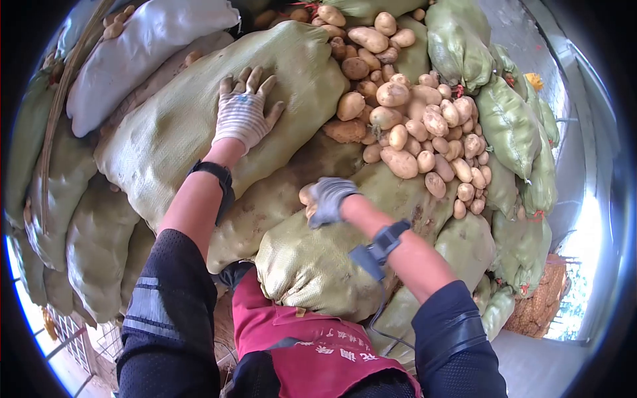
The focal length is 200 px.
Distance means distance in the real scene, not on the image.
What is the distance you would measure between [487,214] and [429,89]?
67.5 centimetres

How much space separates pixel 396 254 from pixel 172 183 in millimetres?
396

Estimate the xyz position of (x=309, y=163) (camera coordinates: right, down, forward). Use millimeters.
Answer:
(-16, -101, 496)

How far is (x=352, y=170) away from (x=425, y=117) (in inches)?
10.12

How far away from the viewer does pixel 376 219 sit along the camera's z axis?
305 mm

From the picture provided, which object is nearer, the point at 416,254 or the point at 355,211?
the point at 416,254

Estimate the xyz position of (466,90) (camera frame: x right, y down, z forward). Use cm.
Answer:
(54.8, -41.3, 49.9)

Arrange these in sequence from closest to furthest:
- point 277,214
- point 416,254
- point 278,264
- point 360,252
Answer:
1. point 416,254
2. point 360,252
3. point 278,264
4. point 277,214

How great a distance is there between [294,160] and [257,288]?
0.353m

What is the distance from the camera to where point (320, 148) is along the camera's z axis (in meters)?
0.498

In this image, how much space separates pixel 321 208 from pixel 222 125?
0.238m

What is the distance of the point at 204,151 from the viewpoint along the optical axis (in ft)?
1.028

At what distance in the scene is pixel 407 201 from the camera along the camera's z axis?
494 millimetres

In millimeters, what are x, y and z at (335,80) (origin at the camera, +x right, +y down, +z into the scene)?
(42, -265, 377)

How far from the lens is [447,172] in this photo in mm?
504

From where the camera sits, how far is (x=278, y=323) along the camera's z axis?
36.5cm

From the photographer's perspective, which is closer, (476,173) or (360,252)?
(360,252)

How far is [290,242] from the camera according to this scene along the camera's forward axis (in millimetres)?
442

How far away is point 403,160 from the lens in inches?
18.33

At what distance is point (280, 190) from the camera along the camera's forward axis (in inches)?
19.46

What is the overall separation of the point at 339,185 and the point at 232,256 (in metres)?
0.369

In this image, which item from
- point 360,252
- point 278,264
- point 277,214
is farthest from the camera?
point 277,214

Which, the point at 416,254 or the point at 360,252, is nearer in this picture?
the point at 416,254
